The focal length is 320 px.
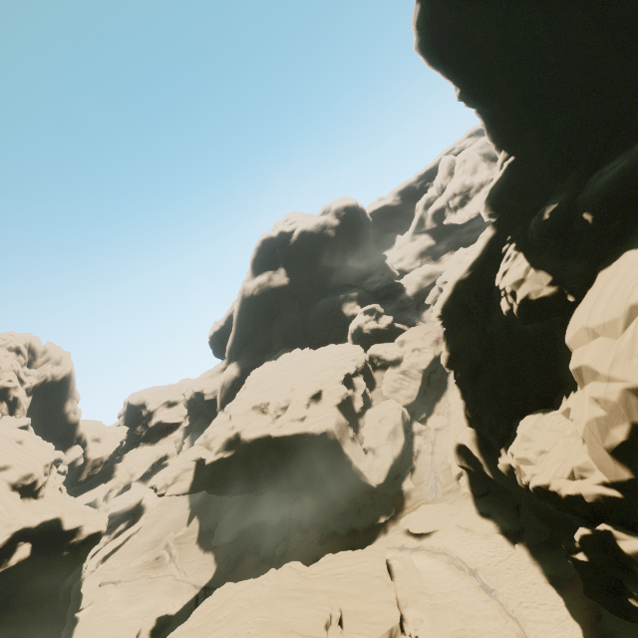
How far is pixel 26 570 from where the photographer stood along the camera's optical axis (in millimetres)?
32000

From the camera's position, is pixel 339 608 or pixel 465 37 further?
pixel 339 608

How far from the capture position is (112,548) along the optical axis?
6103 cm

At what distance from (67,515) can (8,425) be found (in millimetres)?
23863

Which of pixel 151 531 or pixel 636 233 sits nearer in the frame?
pixel 636 233

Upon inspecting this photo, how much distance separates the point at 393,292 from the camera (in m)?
72.7

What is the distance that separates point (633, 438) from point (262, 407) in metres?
41.9

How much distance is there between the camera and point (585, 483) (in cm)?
1316

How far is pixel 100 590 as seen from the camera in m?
52.9

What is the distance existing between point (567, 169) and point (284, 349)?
56287 mm

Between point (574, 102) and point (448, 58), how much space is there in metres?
7.64

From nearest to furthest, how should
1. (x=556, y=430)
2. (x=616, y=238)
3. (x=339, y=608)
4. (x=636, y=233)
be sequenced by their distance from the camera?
(x=636, y=233) → (x=616, y=238) → (x=556, y=430) → (x=339, y=608)

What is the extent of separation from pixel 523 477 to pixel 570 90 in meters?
20.1

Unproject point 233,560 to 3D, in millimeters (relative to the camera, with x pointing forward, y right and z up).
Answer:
(48094, -12850, -36446)

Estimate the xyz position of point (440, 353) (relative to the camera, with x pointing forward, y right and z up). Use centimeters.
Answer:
(4994, 1896, -538)

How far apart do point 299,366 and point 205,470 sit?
21.5m

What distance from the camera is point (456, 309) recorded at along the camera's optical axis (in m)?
25.1

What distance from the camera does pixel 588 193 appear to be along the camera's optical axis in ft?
49.0

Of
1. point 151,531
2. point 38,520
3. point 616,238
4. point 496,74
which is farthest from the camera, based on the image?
point 151,531

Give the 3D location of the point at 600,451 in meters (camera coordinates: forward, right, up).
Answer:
(12.80, 11.30, -5.30)

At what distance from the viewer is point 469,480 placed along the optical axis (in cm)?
3127

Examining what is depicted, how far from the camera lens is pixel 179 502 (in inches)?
2653

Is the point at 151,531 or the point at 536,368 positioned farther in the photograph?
the point at 151,531
